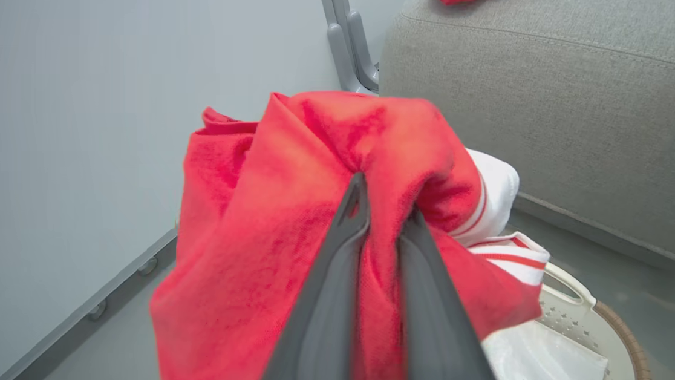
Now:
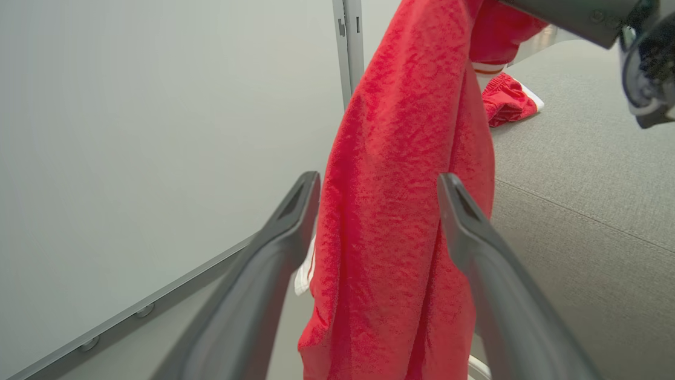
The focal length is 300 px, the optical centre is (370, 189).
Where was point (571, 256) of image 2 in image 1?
[649, 118]
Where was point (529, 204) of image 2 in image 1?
[593, 60]
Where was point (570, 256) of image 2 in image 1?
[647, 118]
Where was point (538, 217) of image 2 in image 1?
[605, 75]
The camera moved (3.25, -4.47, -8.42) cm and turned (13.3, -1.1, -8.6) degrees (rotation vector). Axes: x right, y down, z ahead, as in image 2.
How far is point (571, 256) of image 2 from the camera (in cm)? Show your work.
In image 1: (649, 118)
Lens distortion: too large to triangulate
Depth by eye ≈ 36.4 cm
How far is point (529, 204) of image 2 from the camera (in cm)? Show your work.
In image 1: (593, 60)
Lens distortion: too large to triangulate
Depth by eye ≈ 38.7 cm
